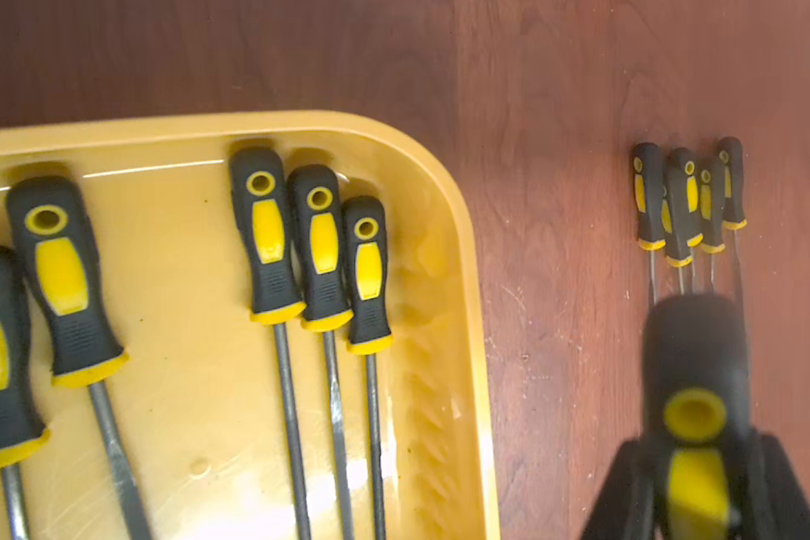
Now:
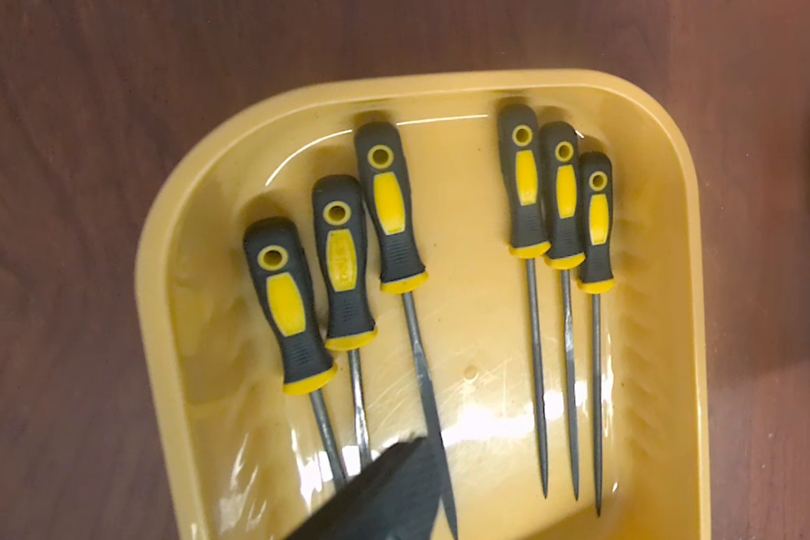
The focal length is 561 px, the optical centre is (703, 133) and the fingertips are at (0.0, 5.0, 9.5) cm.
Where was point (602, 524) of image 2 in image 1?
out of view
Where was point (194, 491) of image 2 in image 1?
out of view
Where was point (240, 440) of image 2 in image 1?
out of view
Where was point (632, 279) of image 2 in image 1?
[415, 333]
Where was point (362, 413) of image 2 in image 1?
out of view
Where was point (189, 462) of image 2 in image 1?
out of view
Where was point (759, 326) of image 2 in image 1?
[573, 363]
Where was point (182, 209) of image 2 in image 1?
out of view
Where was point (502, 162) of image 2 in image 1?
[237, 214]
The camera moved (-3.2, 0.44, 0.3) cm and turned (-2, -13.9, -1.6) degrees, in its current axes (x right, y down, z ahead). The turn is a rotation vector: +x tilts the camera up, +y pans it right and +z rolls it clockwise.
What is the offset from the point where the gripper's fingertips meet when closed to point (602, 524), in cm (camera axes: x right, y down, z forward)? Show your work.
Match in image 1: out of view, so can't triangulate
Estimated depth: about 28.1 cm
Right of the camera: about -5.1 cm
Down from the camera: about 18.3 cm
Offset = (right, down, depth) - fingertips = (-5.1, 18.3, 28.1) - (0.0, 5.0, 9.5) = (-5.1, 13.3, 18.6) cm
Would the fingertips close on that exact spot? no
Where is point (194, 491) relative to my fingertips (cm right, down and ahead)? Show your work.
Match in image 1: out of view, so can't triangulate
Estimated depth: about 14.9 cm
Right of the camera: about -13.6 cm
Down from the camera: about 8.9 cm
Offset = (right, down, depth) - fingertips = (-13.6, 8.9, 14.9) - (0.0, 5.0, 9.5) = (-13.6, 3.9, 5.4) cm
Would the fingertips close on that exact spot? no
